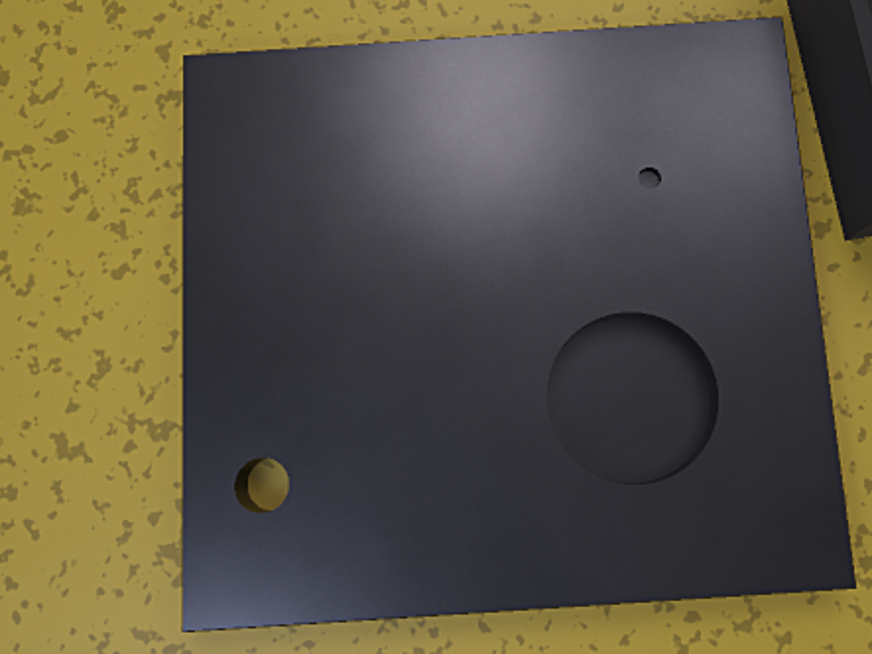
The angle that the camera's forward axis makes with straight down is 10°.
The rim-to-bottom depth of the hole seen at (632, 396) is 1.1 cm.
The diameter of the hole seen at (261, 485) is 1.6 cm.
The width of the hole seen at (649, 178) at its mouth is 0.7 cm.
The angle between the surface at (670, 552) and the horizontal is 0°.
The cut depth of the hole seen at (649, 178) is 0.4 cm.
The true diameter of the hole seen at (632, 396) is 5.2 cm.
